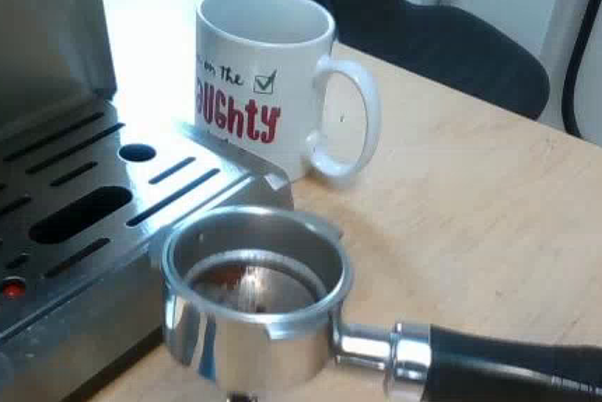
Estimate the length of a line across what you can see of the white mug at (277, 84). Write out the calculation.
Real size ≈ 10.8 cm
Edges: (196, 84), (374, 84)
Size in pixels = 374 − 196 = 178 px
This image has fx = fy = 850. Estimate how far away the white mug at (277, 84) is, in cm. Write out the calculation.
Depth = focal length × real size / size in pixels = 850 × 10.8 / 178 = 51.6 cm
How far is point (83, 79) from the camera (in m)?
0.468
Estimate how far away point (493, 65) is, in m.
1.138
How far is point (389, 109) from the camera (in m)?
0.636
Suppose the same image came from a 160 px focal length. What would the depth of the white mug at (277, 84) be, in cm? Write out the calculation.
Depth = focal length × real size / size in pixels = 160 × 10.8 / 178 = 9.7 cm
